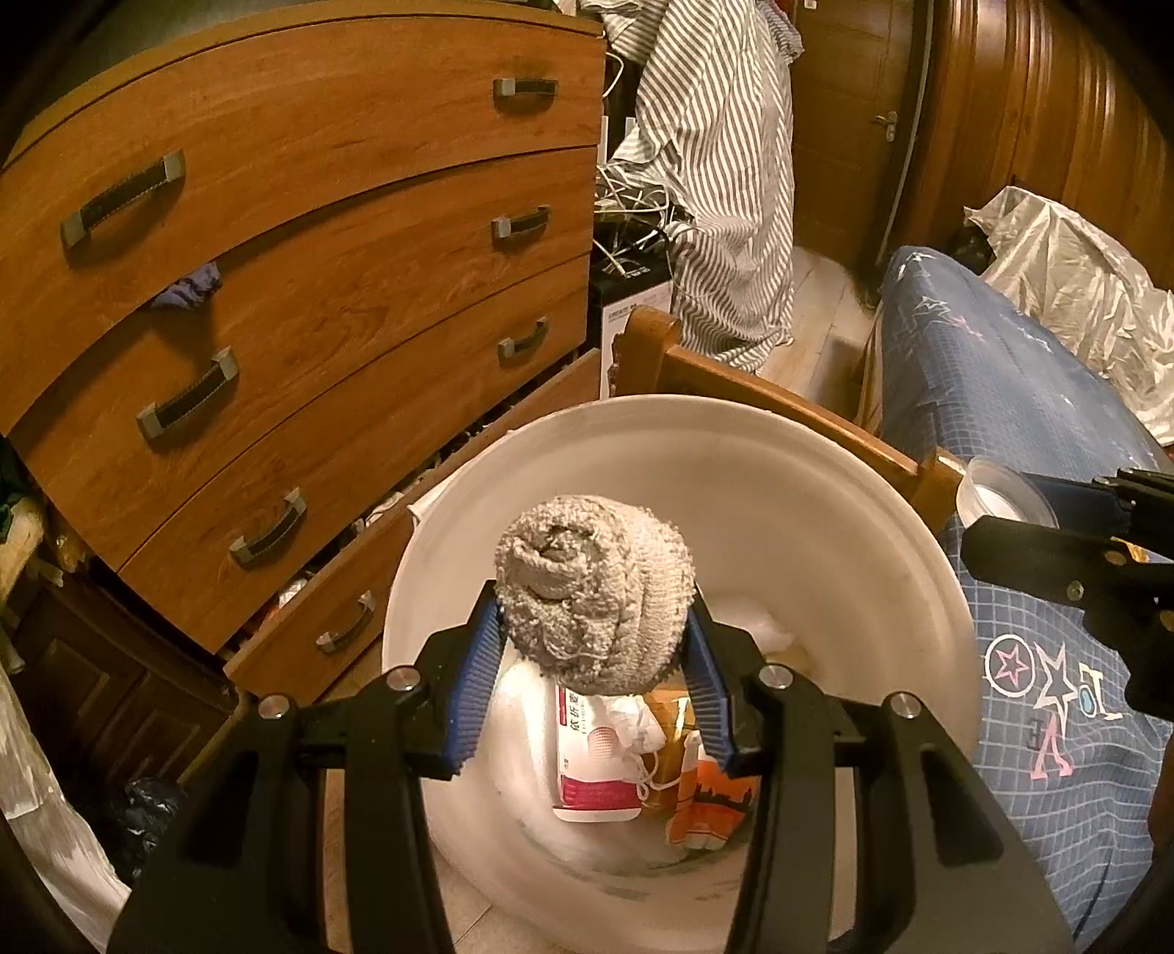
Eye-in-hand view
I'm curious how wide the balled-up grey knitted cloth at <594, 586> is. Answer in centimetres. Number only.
4.2
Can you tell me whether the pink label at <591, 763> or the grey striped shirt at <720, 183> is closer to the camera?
pink label
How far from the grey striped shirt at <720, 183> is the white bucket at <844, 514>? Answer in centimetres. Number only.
96.3
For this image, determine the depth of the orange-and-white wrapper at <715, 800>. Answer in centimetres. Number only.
20.7
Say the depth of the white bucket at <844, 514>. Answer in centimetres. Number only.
19.7
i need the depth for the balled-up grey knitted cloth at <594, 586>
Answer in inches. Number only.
3.4
